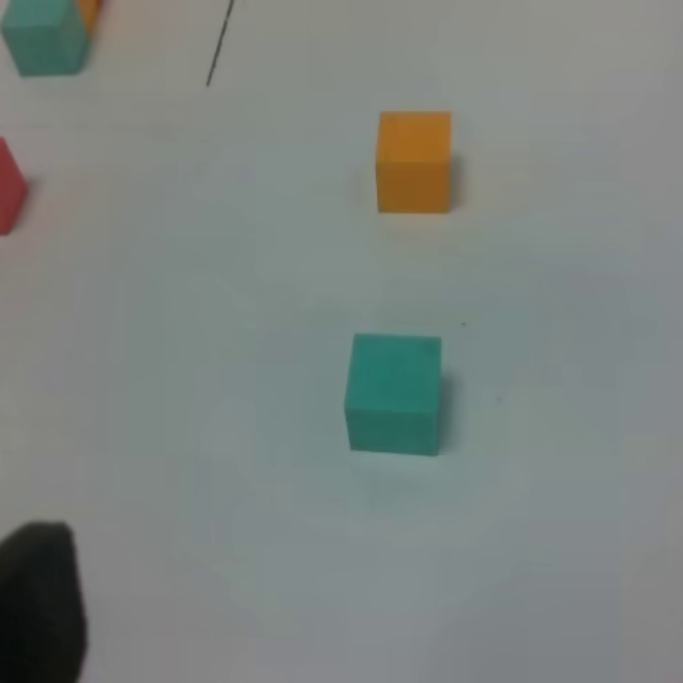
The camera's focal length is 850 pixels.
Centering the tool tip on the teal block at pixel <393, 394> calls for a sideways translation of 2 cm right.
